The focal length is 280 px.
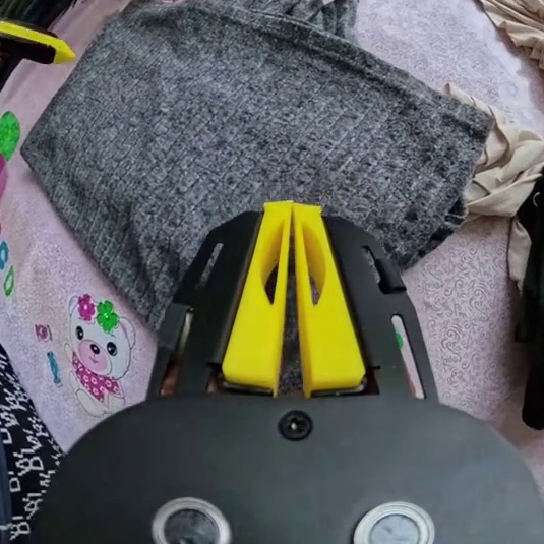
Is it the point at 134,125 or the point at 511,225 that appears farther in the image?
the point at 134,125

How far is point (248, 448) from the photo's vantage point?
0.165 feet

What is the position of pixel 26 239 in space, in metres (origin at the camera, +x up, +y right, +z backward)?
(0.032, -0.472, -0.436)

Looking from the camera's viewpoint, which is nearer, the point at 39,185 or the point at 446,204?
the point at 446,204

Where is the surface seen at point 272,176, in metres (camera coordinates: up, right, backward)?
(0.097, 0.000, -0.283)

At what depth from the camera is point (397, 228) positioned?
25.4 centimetres

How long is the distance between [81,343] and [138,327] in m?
0.123

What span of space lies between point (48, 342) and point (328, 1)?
0.728 m

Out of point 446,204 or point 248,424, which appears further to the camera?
point 446,204

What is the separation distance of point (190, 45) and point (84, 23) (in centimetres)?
45.3

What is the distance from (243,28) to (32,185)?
501 millimetres

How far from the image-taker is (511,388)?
0.829 ft

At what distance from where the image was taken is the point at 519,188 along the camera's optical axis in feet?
0.721

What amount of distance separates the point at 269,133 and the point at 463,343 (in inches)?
12.39

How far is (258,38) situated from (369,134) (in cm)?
21.6

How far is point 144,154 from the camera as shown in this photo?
0.330m

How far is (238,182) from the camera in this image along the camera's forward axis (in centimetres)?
29.1

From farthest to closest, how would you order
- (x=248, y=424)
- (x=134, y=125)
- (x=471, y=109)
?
(x=134, y=125), (x=471, y=109), (x=248, y=424)

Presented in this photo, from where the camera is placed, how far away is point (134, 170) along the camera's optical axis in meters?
0.334

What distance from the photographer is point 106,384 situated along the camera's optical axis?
0.381 meters

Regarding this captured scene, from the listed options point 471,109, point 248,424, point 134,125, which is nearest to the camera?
point 248,424

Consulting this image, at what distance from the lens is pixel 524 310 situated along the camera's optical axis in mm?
223

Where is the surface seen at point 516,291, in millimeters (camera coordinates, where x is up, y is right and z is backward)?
(-38, 268, -253)
